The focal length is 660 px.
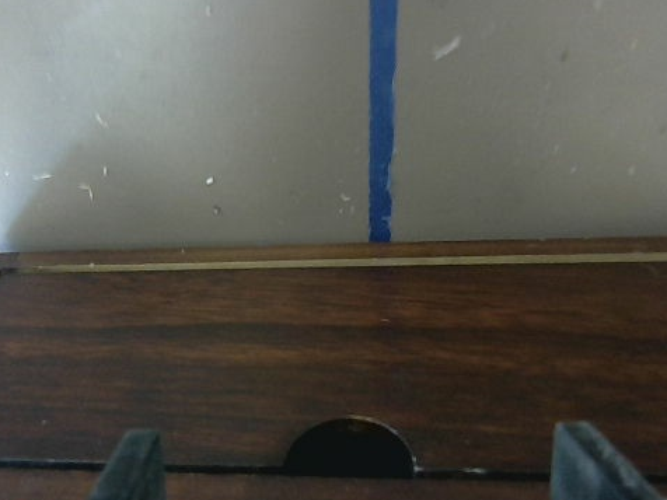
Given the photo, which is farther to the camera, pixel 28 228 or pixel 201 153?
pixel 28 228

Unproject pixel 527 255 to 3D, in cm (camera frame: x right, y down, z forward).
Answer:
(7.9, 0.2, 27.1)

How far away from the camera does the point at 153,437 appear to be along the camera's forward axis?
0.440 ft

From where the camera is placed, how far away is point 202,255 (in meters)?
0.29

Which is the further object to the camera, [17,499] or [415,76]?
[415,76]

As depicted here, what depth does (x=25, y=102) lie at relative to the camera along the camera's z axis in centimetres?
26.2

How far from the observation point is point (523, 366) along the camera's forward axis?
0.732 feet

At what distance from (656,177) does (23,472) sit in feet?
0.83

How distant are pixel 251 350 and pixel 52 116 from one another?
0.415ft

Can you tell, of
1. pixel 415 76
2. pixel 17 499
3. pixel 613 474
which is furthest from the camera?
pixel 415 76

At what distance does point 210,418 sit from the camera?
0.21m

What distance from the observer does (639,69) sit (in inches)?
9.36

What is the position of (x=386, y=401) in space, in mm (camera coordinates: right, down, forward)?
(17, 50, 215)

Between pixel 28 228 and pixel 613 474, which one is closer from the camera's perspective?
pixel 613 474

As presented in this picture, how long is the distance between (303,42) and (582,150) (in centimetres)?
11.4

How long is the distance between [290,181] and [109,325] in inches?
3.68

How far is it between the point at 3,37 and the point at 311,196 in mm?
133

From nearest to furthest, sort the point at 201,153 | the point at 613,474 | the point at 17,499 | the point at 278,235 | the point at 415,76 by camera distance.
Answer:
the point at 613,474
the point at 17,499
the point at 415,76
the point at 201,153
the point at 278,235

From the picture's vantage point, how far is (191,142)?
10.50 inches

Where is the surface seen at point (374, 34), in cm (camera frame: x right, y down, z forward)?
(1.5, -7.7, 23.7)

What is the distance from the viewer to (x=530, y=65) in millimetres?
240

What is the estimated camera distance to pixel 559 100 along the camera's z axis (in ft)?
0.81

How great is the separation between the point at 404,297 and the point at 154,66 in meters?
0.13
